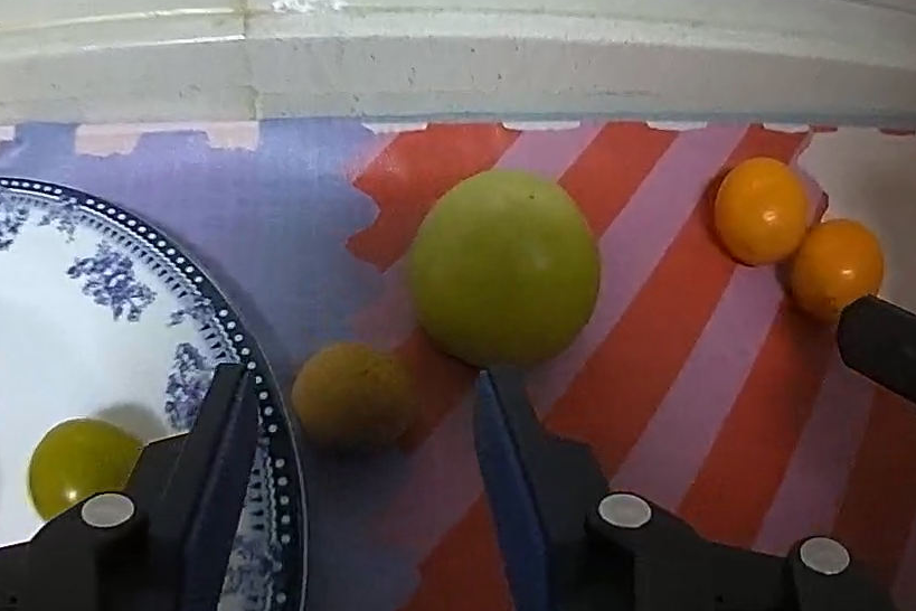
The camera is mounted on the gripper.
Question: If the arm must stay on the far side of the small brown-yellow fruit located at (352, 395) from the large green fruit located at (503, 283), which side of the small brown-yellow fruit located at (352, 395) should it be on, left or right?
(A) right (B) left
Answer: B

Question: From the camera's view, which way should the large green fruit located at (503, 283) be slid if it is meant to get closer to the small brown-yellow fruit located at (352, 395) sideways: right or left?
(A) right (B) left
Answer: B

